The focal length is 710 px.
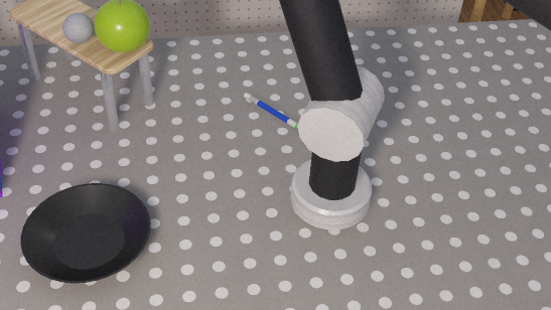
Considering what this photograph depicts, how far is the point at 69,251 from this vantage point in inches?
32.88

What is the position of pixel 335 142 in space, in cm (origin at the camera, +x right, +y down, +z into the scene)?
(6.6, -1.4, 77.6)

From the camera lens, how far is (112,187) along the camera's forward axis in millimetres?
880

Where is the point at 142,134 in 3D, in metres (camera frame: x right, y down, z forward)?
(-0.183, -0.029, 0.982)

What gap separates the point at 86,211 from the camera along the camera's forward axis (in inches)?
34.45

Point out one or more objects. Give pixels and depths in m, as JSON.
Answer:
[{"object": "ball", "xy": [78, 27], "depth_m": 0.906}, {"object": "pen", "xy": [271, 110], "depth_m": 1.015}, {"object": "plate", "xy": [86, 233], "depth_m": 0.854}]

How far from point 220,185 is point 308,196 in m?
0.125

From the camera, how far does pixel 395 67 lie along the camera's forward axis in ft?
3.635

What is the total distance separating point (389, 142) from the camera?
98.9 centimetres

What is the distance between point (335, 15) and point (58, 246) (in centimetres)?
42.1

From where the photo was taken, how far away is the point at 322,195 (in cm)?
86.3

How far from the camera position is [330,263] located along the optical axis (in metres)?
0.841

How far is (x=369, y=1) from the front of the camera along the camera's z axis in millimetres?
1581

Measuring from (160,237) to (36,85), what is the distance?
347 millimetres
